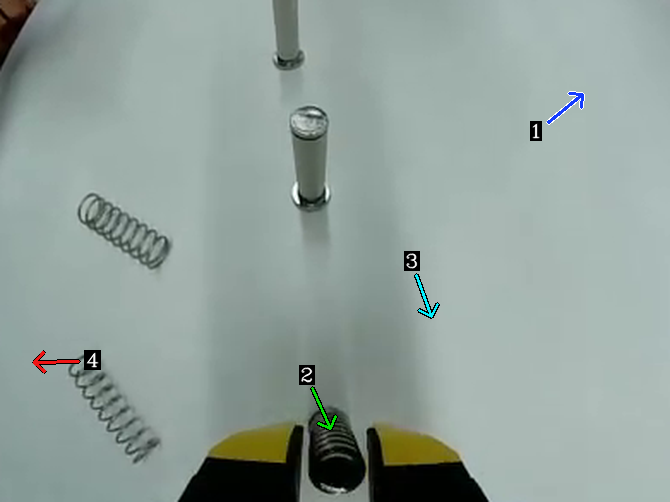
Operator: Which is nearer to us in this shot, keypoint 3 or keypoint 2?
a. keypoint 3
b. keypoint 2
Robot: b
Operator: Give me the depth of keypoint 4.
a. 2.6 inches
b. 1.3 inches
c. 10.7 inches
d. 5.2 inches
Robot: d
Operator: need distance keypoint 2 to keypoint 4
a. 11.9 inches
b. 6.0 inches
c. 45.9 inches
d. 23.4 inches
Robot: b
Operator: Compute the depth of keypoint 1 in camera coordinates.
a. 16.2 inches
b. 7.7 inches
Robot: b
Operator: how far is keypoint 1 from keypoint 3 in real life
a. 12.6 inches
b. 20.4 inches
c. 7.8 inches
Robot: c
